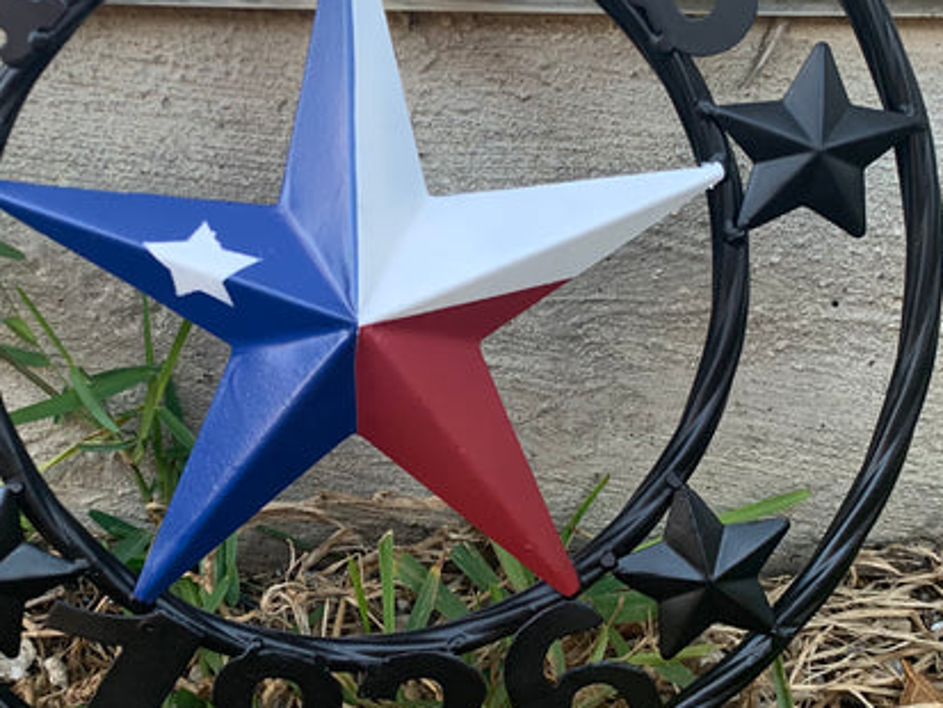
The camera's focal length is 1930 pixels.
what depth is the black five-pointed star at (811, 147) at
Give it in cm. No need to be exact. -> 50 cm
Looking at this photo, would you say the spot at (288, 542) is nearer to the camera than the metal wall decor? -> nope
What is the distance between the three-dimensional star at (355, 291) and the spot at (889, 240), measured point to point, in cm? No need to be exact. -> 19 cm
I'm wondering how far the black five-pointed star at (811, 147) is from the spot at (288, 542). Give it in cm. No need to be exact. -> 21 cm
